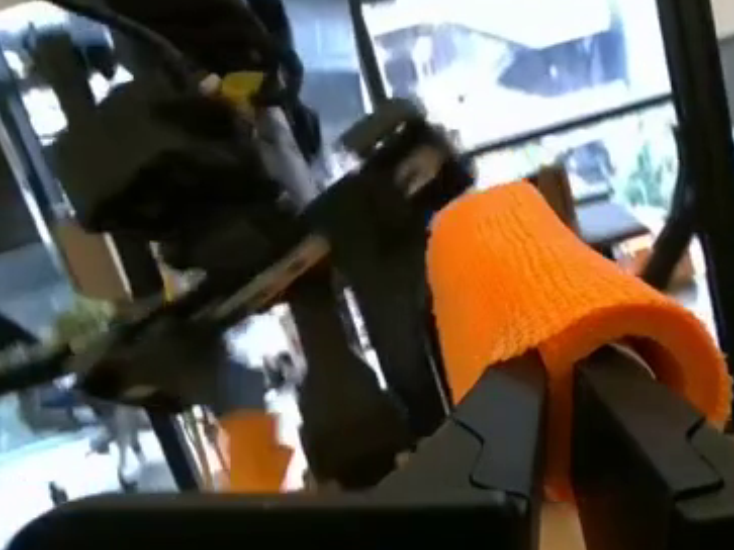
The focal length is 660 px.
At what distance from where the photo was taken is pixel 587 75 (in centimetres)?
335.3

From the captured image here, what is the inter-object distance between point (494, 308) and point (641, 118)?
370.1 centimetres

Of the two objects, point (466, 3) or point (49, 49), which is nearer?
point (49, 49)

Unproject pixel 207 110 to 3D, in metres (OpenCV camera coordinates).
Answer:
(-0.065, -0.069, 0.285)

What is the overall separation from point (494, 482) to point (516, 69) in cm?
358.1

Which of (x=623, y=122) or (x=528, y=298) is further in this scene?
(x=623, y=122)

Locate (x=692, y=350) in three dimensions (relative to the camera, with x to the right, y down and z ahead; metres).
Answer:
(0.050, 0.012, 0.094)

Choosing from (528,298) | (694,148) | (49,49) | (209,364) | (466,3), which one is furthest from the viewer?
(466,3)

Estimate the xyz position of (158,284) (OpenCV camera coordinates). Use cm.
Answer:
(-31.7, 1.3, 108.7)

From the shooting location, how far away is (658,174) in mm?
3432

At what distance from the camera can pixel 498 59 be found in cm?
336.7

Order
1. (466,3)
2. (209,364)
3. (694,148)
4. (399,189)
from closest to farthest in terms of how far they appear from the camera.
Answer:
(399,189) → (209,364) → (694,148) → (466,3)

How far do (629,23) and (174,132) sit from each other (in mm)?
3603

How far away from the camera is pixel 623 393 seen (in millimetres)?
77

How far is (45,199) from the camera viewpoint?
3.359 meters

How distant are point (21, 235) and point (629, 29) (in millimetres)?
3202

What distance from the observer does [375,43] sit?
3.382 metres

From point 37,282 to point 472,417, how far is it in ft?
11.728

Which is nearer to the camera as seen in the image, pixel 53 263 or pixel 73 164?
pixel 73 164

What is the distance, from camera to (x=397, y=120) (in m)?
0.244

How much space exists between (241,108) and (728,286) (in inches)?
17.56

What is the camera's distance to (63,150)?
10.19 inches

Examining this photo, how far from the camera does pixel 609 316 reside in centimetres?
9.1
